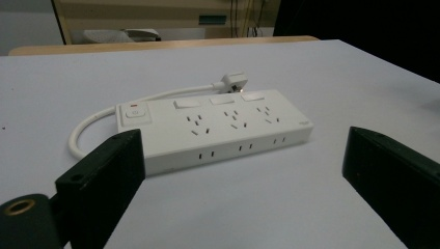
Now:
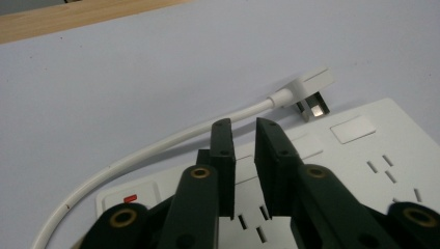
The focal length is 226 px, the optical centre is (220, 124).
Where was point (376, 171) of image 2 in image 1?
[260, 111]
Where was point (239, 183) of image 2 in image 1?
[189, 107]
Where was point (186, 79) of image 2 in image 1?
[167, 79]
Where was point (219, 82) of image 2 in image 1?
[186, 82]
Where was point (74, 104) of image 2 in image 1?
[99, 83]
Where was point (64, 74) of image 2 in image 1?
[94, 70]
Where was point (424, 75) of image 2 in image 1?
[307, 91]
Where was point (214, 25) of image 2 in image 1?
[187, 59]
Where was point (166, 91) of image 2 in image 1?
[155, 83]
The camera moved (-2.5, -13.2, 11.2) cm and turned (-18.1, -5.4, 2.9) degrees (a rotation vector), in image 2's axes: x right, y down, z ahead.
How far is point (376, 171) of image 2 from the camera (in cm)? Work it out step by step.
In image 1: (260, 111)
Lens distortion: small
Corrected for the turn = (260, 111) rotated by (18.1, 5.4, -2.9) degrees = (284, 31)
Shift in y = 31 − 171 = -140 px
Pixels from centre = 31 − 124 = -93 px
Depth = (focal length × move down − pixels from centre × move ahead) / shift = (226 × (-13.2) − (-93) × 11.2) / (-140) = (-2983.2 − (-1041.6)) / (-140) = -1941.6 / (-140) = 13.9 cm
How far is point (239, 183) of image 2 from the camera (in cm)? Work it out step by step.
In image 1: (189, 107)
Lens distortion: small
Corrected for the turn = (189, 107) rotated by (18.1, 5.4, -2.9) degrees = (206, 33)
Shift in y = 33 − 183 = -150 px
Pixels from centre = 33 − 124 = -91 px
Depth = (focal length × move down − pixels from centre × move ahead) / shift = (226 × (-13.2) − (-91) × 11.2) / (-150) = (-2983.2 − (-1019.2)) / (-150) = -1964 / (-150) = 13.1 cm
